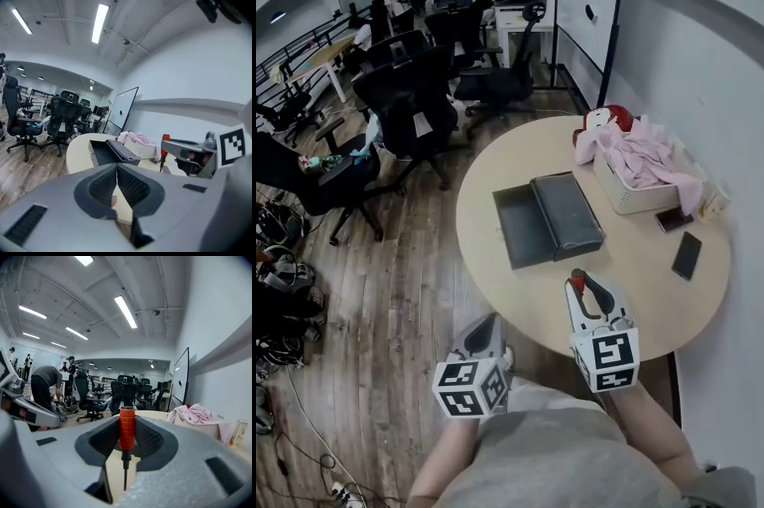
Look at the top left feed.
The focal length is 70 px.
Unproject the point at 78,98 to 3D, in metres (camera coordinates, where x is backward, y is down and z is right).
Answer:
(-1.019, -0.464, -0.773)

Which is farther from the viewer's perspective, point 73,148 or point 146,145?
point 146,145

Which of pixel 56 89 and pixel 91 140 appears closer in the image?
pixel 91 140

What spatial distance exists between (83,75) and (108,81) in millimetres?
1047

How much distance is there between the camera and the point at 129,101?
146.5 centimetres

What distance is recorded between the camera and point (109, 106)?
323.6cm

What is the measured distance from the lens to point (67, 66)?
1905 millimetres

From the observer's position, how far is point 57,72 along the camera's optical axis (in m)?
3.069

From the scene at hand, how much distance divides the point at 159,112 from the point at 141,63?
69.74 inches

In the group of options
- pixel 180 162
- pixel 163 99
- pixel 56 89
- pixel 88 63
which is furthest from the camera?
pixel 56 89

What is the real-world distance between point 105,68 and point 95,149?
3386 mm

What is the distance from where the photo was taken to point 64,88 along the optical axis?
11.808 feet

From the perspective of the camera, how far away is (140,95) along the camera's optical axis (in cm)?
147.2

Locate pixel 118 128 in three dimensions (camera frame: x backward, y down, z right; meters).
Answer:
(-2.193, 0.081, -0.225)

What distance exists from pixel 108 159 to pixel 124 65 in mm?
3330

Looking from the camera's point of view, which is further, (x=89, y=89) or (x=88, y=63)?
(x=89, y=89)

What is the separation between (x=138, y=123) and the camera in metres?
1.516

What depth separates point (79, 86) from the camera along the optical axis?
4069mm

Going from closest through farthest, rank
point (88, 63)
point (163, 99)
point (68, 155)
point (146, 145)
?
1. point (68, 155)
2. point (146, 145)
3. point (163, 99)
4. point (88, 63)

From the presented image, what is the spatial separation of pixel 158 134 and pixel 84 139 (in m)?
0.964

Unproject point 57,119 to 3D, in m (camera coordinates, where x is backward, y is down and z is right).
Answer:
(-0.908, -0.104, -1.096)

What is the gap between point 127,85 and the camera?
2210 millimetres

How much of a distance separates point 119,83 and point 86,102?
5.526ft
